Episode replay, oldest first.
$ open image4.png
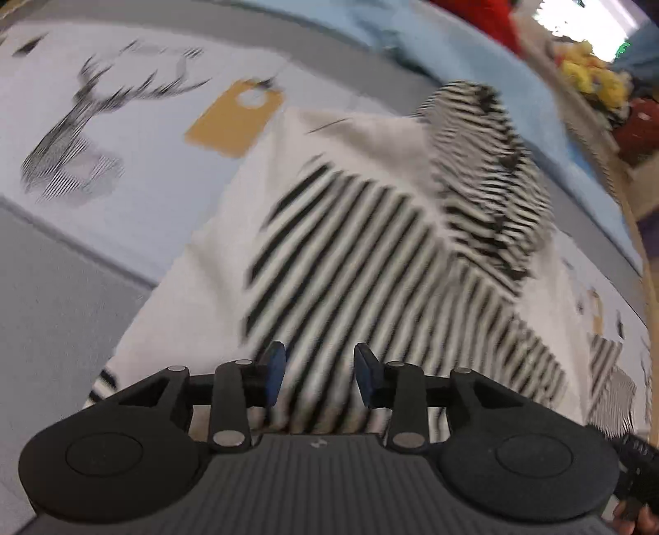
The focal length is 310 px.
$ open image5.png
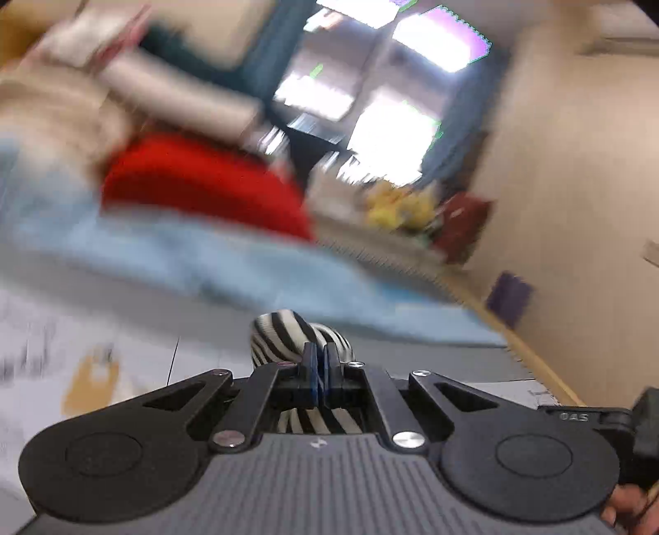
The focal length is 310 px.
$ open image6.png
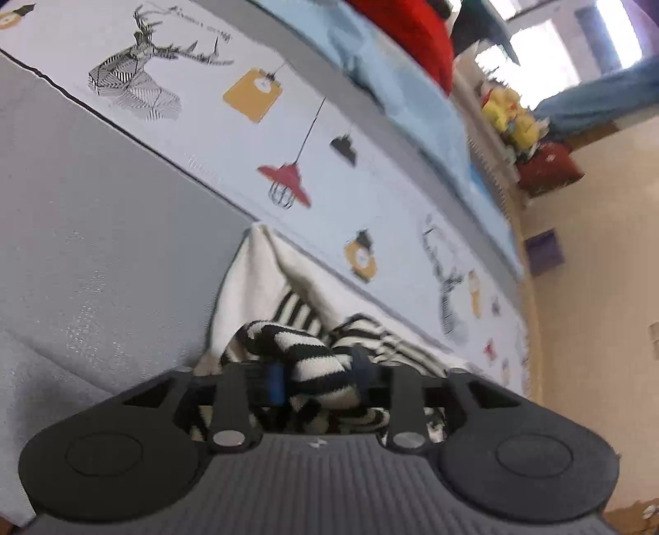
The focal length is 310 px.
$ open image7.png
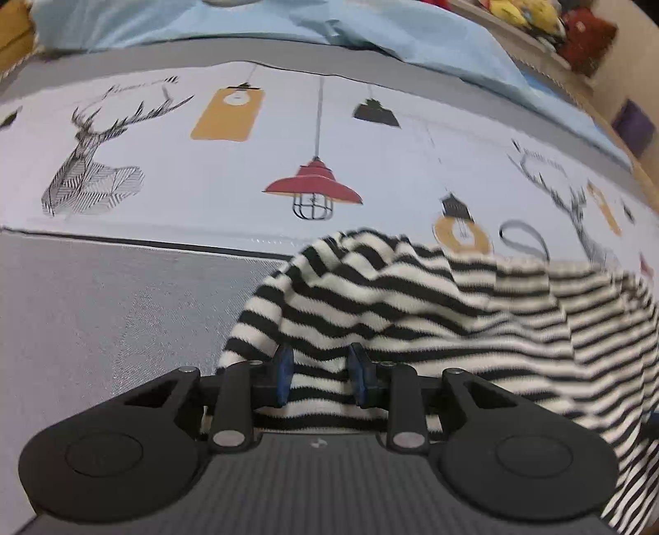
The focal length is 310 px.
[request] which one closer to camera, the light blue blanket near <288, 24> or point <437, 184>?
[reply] point <437, 184>
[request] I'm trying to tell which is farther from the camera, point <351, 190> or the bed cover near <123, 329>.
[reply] point <351, 190>
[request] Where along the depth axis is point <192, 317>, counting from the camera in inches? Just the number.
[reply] 7.0
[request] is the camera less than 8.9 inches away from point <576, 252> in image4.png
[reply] No.
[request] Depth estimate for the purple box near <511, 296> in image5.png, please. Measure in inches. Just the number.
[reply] 49.9
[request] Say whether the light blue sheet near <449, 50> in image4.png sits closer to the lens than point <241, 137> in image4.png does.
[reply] No.
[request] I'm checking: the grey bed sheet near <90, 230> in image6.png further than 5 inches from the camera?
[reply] Yes.
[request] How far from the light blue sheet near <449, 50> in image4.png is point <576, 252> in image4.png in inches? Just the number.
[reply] 17.5
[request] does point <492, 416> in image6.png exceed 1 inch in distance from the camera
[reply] Yes.
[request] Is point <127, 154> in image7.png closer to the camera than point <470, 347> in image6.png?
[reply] Yes.
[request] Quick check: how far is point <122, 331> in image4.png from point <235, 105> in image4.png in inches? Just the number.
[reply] 9.5
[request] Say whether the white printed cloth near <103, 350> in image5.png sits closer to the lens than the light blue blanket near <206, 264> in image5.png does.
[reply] Yes.
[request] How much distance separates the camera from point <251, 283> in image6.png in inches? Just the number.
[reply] 10.5
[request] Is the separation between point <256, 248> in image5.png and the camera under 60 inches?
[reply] Yes.
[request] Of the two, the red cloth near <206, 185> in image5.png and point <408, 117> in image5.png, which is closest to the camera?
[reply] red cloth near <206, 185> in image5.png
